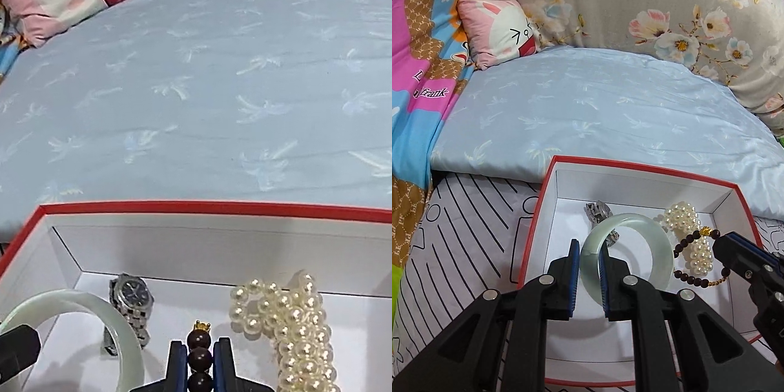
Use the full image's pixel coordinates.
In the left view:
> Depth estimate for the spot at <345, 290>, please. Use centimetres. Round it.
Its depth is about 21 cm.
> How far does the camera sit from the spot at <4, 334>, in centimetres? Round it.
Roughly 15 cm.
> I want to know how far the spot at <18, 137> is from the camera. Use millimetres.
Looks like 394 mm.
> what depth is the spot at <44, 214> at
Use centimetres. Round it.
Estimated at 24 cm.
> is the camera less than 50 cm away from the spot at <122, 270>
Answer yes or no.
yes
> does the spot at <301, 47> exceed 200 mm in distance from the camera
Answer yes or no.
yes
